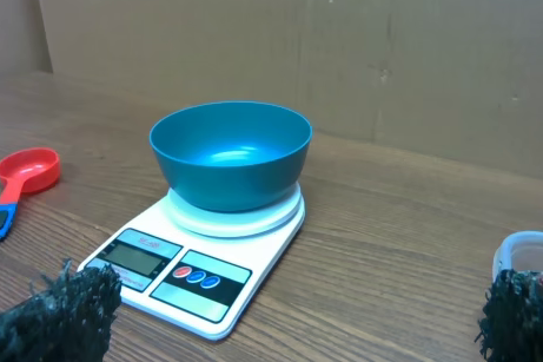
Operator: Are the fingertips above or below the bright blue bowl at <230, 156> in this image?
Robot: Below
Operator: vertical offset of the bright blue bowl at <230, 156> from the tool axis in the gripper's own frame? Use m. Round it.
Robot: 0.13 m down
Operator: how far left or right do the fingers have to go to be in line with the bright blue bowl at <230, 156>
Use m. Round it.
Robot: 0.10 m left
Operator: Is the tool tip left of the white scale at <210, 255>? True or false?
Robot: False
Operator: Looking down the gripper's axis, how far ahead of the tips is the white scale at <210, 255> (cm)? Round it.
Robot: 20 cm
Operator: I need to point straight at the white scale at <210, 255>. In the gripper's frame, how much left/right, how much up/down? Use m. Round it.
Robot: 0.09 m left and 0.16 m down
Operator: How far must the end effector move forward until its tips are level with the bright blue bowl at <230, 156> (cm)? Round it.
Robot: 35 cm
